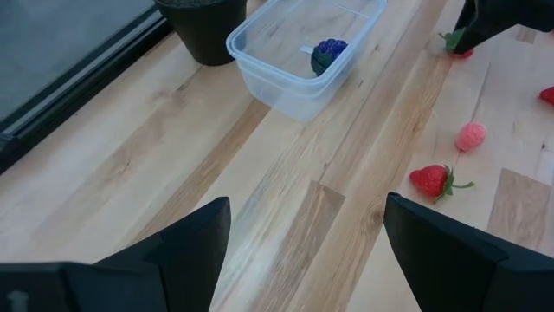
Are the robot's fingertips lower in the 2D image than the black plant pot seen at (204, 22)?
Yes.
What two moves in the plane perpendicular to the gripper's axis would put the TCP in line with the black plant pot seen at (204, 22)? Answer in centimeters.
Left 9.9 cm, up 9.3 cm.
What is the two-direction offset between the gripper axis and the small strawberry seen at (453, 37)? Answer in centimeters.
Right 22.1 cm, up 8.1 cm.
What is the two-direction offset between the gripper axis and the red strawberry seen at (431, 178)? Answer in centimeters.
Right 13.8 cm, down 5.6 cm.
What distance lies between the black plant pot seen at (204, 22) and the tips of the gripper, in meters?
0.298 m.
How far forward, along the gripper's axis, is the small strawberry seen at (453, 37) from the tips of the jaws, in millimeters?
309 mm.
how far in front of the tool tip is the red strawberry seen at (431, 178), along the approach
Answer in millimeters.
154 mm.
